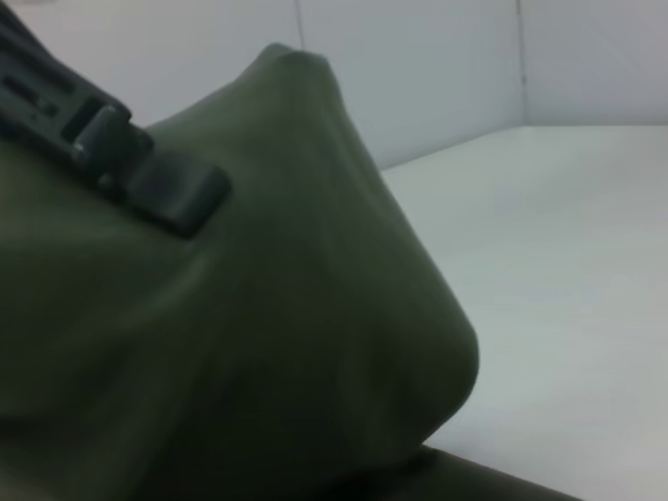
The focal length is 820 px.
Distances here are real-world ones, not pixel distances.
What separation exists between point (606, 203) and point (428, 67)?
1.402 ft

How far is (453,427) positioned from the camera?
1.357 feet

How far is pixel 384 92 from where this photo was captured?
1.087 m

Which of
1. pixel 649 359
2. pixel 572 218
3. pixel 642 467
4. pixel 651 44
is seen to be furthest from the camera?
pixel 651 44

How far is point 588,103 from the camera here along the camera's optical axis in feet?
3.813

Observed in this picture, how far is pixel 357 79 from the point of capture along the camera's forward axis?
3.457 feet

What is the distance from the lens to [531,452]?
38.1 centimetres

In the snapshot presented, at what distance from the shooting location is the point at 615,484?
348 mm

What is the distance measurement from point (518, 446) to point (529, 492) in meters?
0.049

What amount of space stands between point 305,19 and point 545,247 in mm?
463

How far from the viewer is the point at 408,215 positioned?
848mm

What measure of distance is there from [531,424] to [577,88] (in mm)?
861

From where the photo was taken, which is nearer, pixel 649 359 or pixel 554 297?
pixel 649 359

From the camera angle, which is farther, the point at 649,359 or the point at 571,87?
the point at 571,87

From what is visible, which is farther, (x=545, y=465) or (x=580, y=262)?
(x=580, y=262)

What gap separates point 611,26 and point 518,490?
0.902 m

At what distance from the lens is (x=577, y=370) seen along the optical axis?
0.454m

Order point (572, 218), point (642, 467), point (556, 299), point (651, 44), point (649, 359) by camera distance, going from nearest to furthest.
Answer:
point (642, 467), point (649, 359), point (556, 299), point (572, 218), point (651, 44)

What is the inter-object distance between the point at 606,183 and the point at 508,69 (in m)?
0.425

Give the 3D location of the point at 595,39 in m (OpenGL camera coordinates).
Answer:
(0.353, 0.285, -1.123)

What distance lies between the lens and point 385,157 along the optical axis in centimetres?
111.1

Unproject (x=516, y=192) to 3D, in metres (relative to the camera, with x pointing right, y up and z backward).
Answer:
(0.193, 0.061, -0.868)

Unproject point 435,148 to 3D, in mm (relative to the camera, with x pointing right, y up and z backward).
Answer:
(144, 145, -1167)
